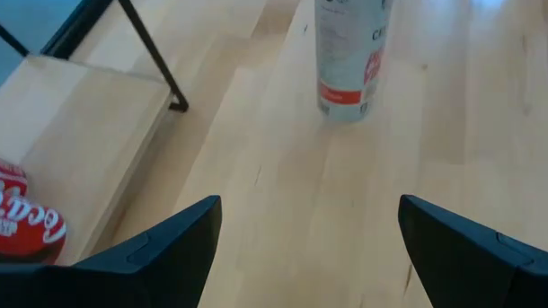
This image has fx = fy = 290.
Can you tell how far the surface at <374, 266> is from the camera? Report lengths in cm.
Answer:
Approximately 26.7 cm
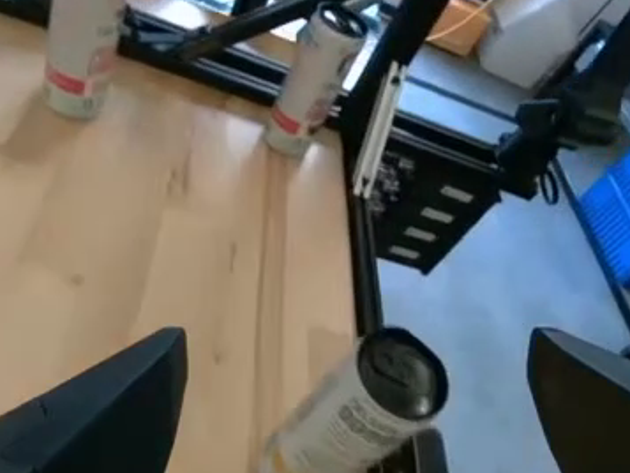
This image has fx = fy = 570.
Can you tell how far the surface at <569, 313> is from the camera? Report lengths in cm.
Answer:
Approximately 215.7 cm
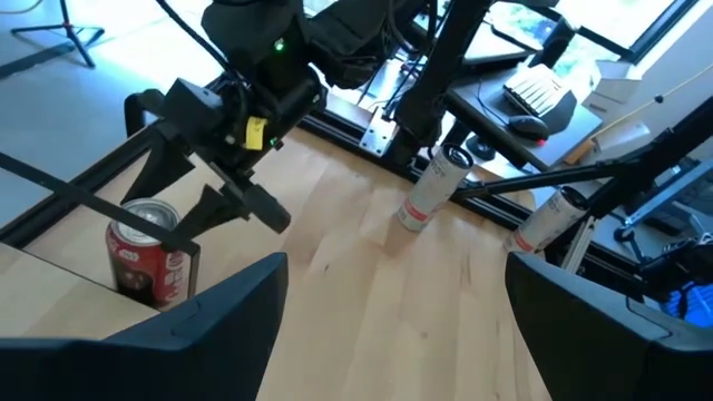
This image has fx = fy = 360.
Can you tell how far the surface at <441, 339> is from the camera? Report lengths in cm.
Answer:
Approximately 50.4 cm
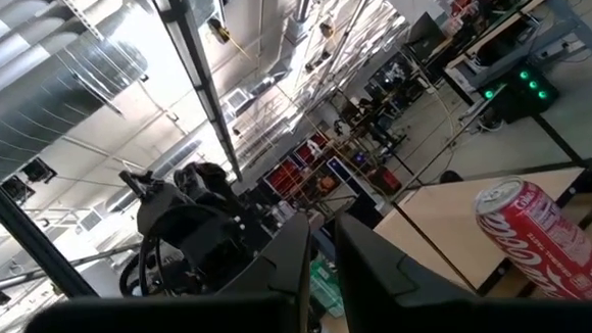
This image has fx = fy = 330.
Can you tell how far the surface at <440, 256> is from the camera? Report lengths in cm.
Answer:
Approximately 47.2 cm
